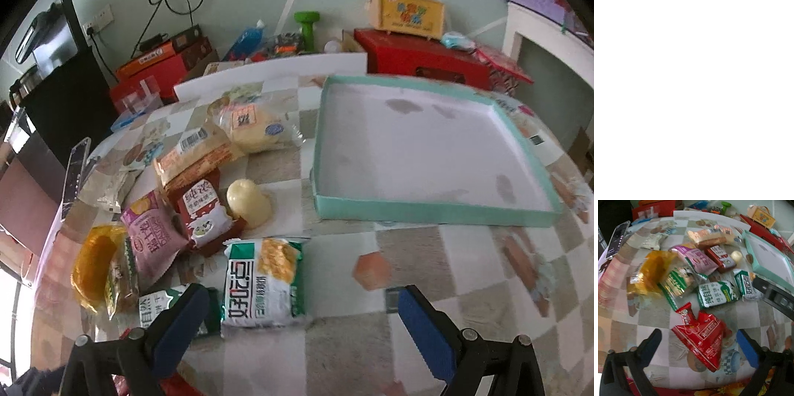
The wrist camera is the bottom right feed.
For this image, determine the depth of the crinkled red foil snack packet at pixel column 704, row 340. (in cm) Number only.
9.7
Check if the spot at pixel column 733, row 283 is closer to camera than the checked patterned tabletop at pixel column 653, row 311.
no
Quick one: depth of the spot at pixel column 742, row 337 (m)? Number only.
0.089
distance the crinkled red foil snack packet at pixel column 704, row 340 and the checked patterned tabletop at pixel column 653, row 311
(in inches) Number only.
4.0
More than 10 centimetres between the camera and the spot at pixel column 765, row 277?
yes
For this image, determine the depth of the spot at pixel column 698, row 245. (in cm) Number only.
19.7
